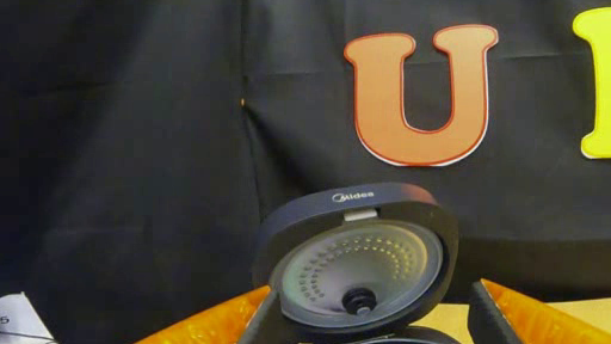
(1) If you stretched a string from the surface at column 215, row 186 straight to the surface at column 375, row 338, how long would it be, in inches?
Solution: About 22.8 in
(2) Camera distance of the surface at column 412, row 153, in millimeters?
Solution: About 696 mm
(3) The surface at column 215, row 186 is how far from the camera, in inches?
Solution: About 34.9 in
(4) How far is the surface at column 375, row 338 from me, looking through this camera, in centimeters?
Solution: About 42.7 cm
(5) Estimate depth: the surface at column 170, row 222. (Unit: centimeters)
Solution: About 84.1 cm
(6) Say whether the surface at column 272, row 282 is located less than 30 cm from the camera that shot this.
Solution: No
